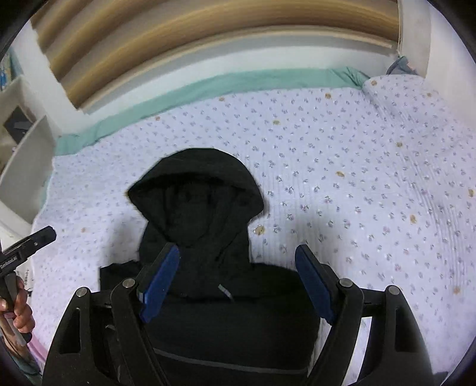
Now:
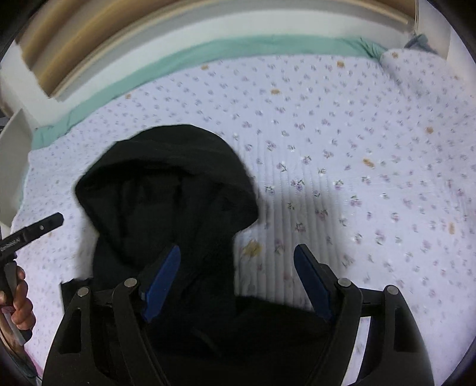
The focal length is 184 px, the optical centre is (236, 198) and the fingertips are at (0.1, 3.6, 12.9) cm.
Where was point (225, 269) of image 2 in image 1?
[242, 245]
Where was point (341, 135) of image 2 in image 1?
[322, 154]
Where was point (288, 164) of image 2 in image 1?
[283, 177]
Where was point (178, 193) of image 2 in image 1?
[209, 196]
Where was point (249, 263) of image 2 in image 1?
[257, 239]
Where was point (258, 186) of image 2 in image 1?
[263, 191]
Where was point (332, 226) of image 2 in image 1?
[311, 216]
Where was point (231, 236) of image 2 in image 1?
[246, 222]
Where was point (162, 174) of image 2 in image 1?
[197, 183]
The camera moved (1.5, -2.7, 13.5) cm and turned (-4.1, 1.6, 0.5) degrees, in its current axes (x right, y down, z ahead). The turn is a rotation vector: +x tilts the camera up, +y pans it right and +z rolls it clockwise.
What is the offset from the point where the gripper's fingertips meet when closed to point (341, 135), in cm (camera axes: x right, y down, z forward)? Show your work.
Same point in image 1: (322, 154)
Lens distortion: too large to triangulate
Depth ~ 26.3 cm
Right of the camera ~ 17.9 cm
Down from the camera ~ -10.8 cm
From the fingertips = (right, down, depth) - fingertips = (17.9, -10.8, 26.3) - (0.1, 3.6, 12.9) = (17.8, -14.4, 13.4) cm
Between the fingers? no
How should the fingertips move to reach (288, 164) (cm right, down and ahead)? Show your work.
Same point in image 1: (283, 177)
Lens distortion: too large to triangulate
Depth ~ 26.9 cm
Right of the camera ~ 7.9 cm
Down from the camera ~ -5.1 cm
From the fingertips = (right, down, depth) - fingertips = (7.9, -5.1, 26.9) - (0.1, 3.6, 12.9) = (7.8, -8.7, 14.0) cm
Between the fingers? no
